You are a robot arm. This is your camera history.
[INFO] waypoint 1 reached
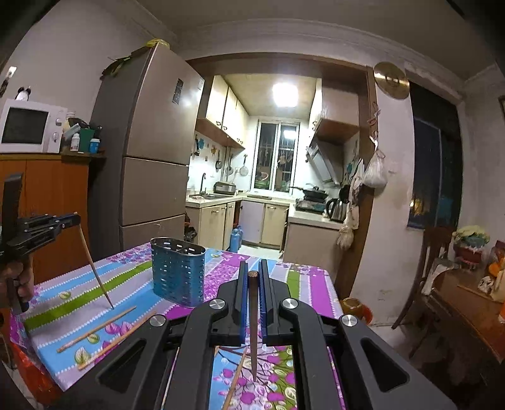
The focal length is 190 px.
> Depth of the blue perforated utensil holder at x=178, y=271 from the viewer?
about 40.2 cm
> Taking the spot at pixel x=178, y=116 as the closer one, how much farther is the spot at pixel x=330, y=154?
about 97.7 cm
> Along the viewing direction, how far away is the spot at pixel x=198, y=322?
about 6.7 cm
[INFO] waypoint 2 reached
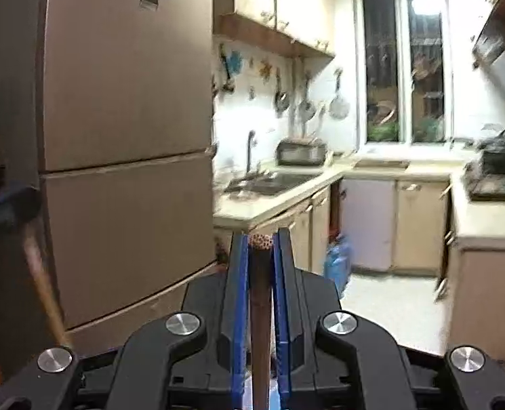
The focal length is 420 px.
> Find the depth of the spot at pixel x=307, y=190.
about 228.1 cm
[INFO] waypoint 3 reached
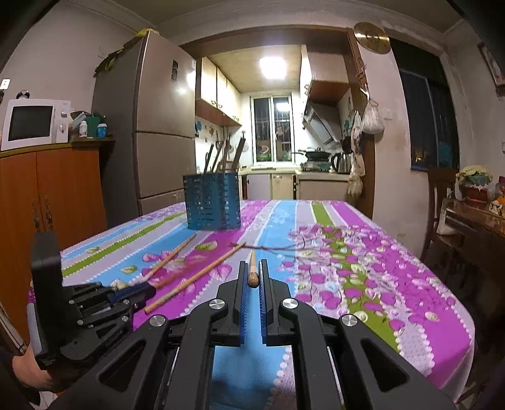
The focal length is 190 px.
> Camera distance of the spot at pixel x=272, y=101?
about 326.7 cm
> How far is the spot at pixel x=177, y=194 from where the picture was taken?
about 116.1 cm
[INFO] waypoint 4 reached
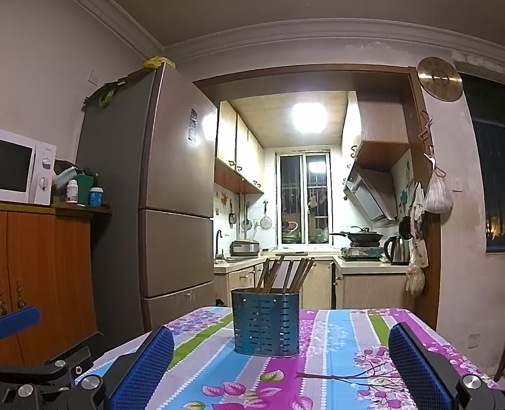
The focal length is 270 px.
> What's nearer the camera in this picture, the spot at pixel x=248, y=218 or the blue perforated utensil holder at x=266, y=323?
the blue perforated utensil holder at x=266, y=323
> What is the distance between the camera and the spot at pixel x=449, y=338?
about 115.0 cm
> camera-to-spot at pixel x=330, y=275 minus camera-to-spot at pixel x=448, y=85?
about 163.7 cm
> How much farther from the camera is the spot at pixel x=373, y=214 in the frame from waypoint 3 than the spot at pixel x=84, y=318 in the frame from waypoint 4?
39.4 cm
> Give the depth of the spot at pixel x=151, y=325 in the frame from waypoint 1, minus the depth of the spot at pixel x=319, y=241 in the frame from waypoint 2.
-247.5 cm
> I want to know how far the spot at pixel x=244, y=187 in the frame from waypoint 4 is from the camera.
about 337.9 cm
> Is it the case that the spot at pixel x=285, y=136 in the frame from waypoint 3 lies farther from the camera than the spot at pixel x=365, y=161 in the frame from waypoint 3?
yes
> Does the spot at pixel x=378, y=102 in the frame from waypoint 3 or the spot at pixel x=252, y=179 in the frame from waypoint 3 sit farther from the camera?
the spot at pixel x=252, y=179 in the frame from waypoint 3
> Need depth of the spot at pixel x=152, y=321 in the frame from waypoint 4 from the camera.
about 94.7 cm
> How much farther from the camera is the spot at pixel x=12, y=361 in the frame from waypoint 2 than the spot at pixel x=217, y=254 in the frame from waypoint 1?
27.5 cm
